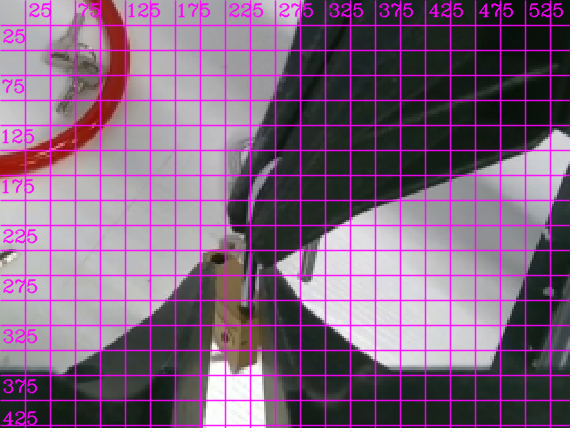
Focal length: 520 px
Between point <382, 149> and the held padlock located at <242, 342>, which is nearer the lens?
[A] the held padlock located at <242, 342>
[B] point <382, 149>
B
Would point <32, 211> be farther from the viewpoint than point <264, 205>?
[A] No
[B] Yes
B
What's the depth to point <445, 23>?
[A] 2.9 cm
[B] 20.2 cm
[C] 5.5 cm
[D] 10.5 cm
D
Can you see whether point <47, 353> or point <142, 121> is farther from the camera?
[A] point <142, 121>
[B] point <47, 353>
A
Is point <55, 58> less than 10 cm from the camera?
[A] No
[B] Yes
A
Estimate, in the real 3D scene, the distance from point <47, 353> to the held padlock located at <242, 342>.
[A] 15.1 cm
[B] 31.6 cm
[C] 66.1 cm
A
